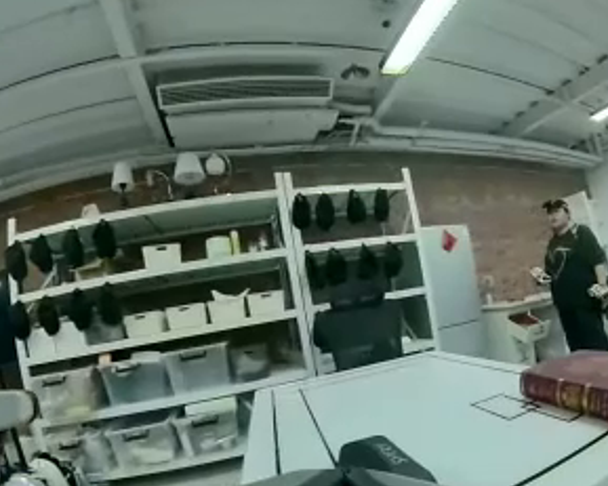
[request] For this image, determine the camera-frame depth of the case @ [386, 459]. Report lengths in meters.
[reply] 0.22
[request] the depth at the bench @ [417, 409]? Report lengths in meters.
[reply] 0.47
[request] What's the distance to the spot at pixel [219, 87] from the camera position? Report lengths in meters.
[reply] 2.32
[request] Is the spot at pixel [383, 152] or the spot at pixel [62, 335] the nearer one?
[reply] spot at pixel [62, 335]
